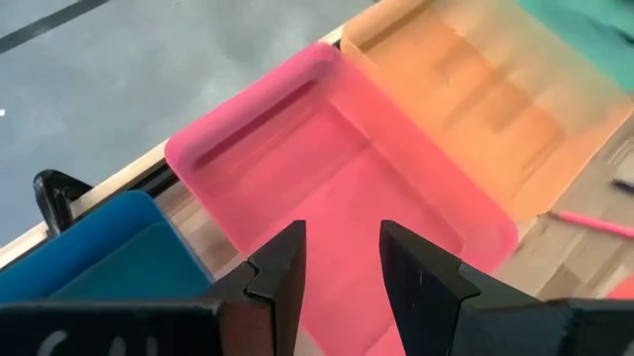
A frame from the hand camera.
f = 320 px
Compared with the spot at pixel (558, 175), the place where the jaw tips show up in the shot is lower.
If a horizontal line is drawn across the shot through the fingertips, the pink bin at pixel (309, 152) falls above it.
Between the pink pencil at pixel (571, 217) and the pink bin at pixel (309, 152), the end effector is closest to the pink bin.
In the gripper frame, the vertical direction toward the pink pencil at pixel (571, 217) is down.
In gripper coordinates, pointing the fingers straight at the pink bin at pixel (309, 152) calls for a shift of 2.1 cm to the left and 3.2 cm down.
